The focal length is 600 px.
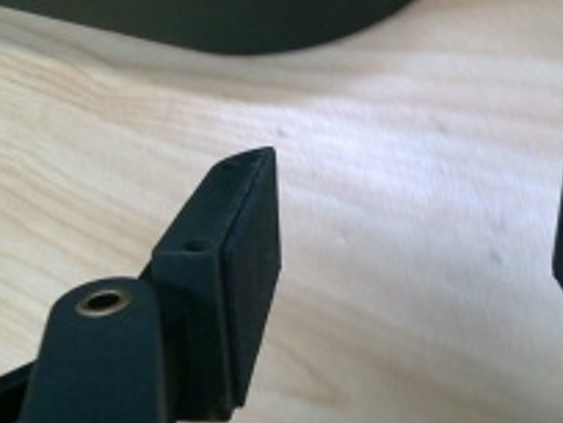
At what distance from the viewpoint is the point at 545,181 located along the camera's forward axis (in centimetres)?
15.6

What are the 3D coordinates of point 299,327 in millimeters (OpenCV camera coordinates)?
(5, 30, 157)

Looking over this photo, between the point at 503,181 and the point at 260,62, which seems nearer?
the point at 503,181

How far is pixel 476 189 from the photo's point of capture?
15.9cm

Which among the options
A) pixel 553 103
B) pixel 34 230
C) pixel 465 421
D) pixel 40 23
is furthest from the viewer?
pixel 40 23

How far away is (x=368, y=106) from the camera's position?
6.94 inches

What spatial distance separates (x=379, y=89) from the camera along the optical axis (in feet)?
0.582

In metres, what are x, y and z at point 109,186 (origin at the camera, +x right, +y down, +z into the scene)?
(-0.050, -0.008, 0.185)

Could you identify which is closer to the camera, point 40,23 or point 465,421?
point 465,421

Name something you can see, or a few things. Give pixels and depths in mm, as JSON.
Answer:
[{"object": "tray", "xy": [241, 15], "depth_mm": 174}]

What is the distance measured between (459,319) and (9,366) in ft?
0.386

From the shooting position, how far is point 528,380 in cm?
13.9

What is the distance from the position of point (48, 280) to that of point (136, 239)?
1.03 inches

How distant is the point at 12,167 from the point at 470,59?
0.144 metres

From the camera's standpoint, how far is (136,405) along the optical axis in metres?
0.052

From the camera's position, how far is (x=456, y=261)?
0.154 metres

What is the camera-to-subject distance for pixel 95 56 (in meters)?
0.205
